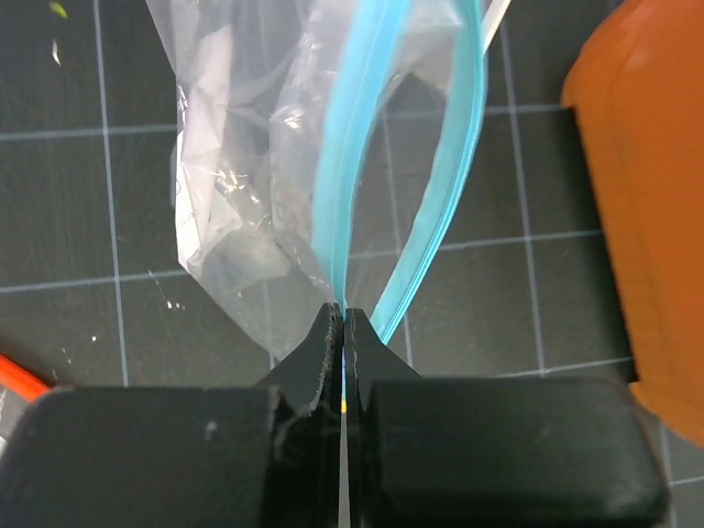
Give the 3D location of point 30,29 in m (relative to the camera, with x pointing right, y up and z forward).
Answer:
(-0.231, 0.170, 0.307)

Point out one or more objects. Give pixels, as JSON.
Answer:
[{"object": "clear zip-top bag", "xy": [237, 154]}]

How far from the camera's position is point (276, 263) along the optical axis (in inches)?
10.91

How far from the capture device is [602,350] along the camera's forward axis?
1.168 feet

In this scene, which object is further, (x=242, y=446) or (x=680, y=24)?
(x=680, y=24)

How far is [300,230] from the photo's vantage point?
0.847ft

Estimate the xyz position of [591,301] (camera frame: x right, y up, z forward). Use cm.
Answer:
(19.8, -3.0, 35.7)

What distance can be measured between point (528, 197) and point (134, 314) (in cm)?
31.7

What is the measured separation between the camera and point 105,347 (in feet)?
0.996

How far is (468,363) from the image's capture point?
1.115 feet

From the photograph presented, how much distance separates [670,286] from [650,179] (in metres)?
0.074

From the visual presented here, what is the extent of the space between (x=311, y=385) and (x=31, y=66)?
1.162ft

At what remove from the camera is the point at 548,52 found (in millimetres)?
361

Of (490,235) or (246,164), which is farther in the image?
(490,235)

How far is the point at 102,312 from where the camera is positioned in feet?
0.999

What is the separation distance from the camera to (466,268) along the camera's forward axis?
34.3cm

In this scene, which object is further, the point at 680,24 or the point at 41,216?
the point at 41,216

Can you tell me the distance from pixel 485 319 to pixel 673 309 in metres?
0.125
